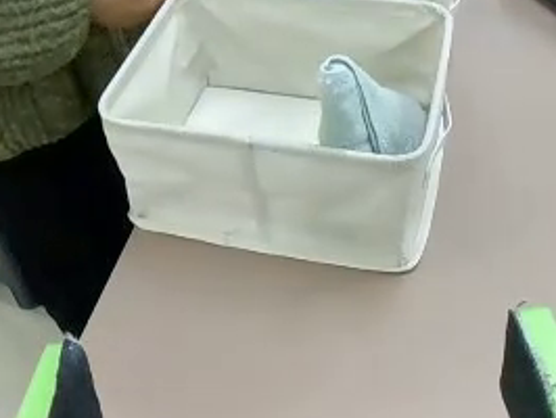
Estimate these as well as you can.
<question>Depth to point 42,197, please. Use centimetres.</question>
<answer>91.7 centimeters</answer>
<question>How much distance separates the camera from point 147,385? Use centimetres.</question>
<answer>60.3 centimeters</answer>
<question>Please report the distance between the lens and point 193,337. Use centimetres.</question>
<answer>63.0 centimeters</answer>
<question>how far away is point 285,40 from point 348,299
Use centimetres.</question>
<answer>28.2 centimeters</answer>
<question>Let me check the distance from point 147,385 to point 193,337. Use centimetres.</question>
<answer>5.7 centimeters</answer>
